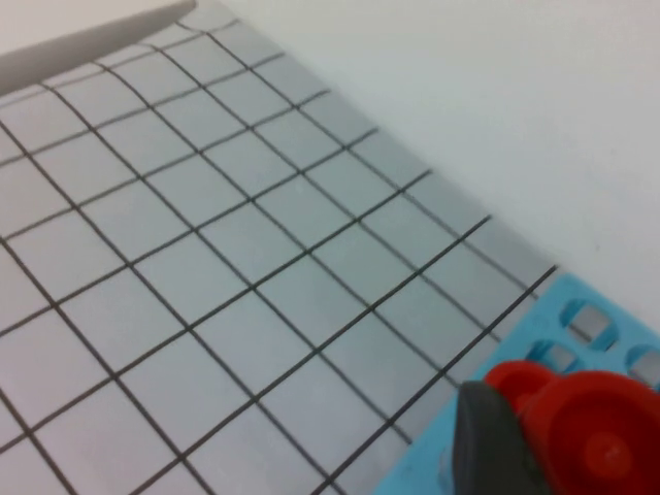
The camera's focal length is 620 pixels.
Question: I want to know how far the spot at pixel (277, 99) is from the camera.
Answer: About 0.444 meters

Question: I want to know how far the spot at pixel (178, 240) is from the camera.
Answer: About 0.349 meters

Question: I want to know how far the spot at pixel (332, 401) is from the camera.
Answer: About 0.295 meters

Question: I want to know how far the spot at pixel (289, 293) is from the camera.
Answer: About 0.337 meters

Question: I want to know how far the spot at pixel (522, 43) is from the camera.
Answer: About 0.302 meters

